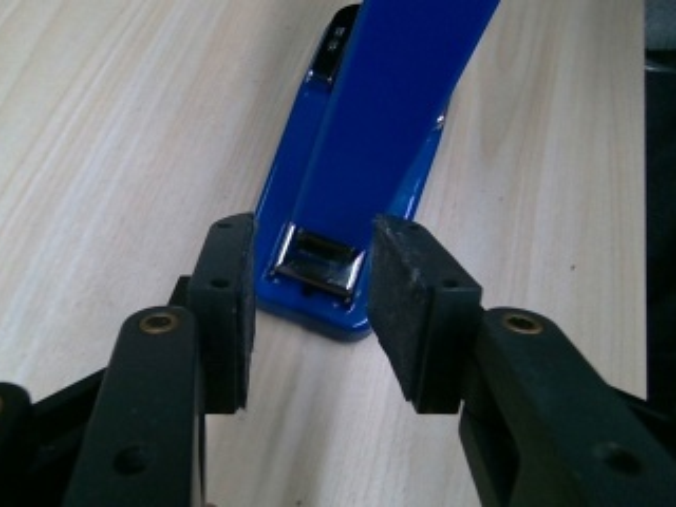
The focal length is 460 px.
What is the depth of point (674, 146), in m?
0.23
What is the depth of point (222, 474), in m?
0.13
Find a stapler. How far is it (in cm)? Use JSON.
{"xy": [362, 132], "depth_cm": 12.0}
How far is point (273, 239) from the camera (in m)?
0.15
